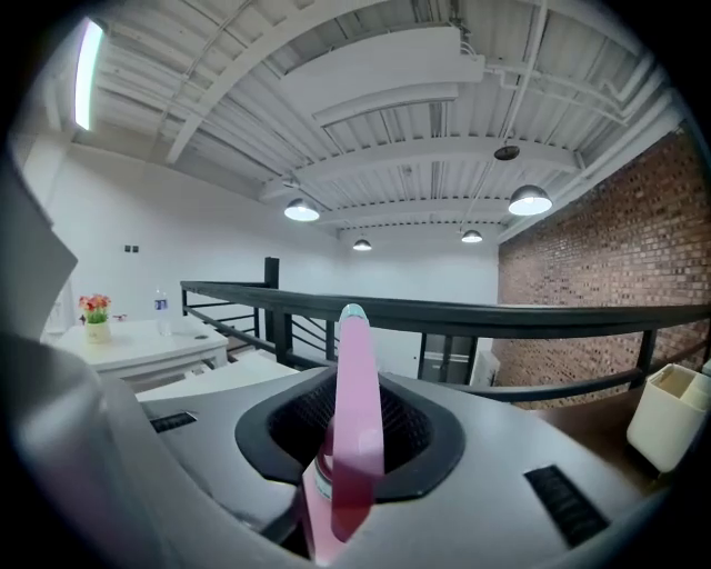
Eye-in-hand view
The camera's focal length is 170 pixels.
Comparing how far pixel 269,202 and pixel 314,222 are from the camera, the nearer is pixel 269,202.
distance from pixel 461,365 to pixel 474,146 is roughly 7.60 meters
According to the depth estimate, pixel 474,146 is 1.91 meters from the camera.
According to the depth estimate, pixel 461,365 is 6.15 meters from the camera.
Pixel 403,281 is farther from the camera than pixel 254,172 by 3.73 meters.
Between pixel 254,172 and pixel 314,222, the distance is 2.82 meters.
